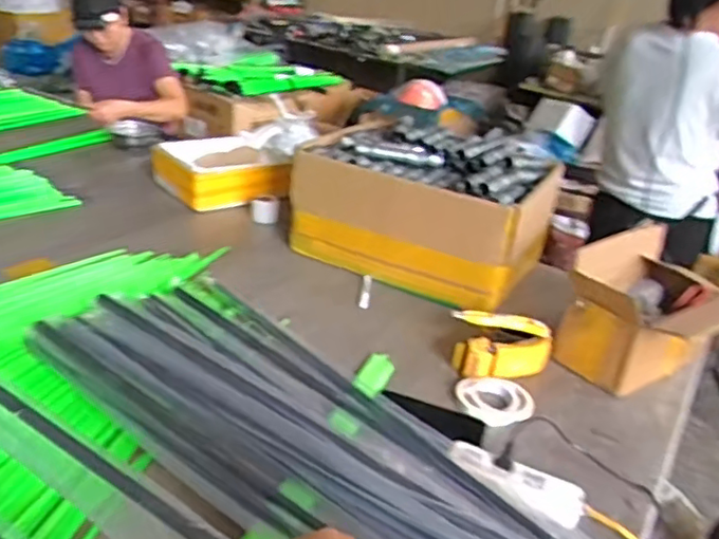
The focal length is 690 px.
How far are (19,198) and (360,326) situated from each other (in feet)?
2.652

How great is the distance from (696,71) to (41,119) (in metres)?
1.617

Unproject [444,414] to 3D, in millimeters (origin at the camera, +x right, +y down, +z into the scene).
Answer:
(126, 215, 1015)

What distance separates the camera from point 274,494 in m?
0.793

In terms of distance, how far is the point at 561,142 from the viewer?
265.4cm

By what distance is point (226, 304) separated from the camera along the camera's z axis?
1164 millimetres

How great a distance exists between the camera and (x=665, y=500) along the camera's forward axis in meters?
1.240

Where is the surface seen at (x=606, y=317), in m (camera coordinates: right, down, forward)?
(0.364, 0.071, 1.013)

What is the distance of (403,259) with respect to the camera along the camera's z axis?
1263 mm

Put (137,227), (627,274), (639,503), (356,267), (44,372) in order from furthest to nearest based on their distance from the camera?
(137,227) → (356,267) → (627,274) → (44,372) → (639,503)

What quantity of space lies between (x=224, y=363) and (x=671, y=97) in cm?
110.3

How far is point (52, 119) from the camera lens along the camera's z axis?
187.9cm

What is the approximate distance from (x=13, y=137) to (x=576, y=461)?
5.195ft

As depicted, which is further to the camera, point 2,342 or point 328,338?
point 328,338

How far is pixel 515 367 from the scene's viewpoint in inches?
43.51

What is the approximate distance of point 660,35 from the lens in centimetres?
140.9

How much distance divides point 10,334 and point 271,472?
479mm

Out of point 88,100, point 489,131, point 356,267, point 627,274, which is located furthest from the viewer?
point 489,131

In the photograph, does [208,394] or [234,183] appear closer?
[208,394]

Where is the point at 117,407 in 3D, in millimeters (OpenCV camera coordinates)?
(-314, 179, 894)

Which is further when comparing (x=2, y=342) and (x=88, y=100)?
(x=88, y=100)

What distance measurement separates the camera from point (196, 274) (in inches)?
49.01

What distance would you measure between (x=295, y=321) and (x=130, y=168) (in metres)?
0.731
